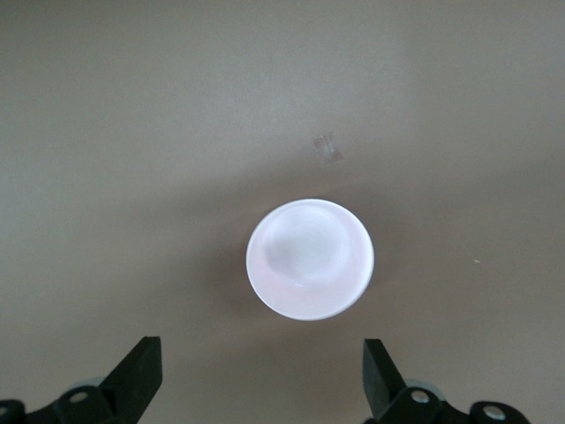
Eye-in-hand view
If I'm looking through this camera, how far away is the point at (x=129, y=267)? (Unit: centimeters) 35.8cm
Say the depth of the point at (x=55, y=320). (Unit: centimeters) 36.5cm
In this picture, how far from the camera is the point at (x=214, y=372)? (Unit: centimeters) 38.9cm
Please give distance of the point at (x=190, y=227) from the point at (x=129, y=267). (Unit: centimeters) 7.8cm
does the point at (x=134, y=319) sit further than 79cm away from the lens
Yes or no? no
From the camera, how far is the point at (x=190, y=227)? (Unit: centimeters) 35.3cm
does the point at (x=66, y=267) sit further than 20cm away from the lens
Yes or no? yes
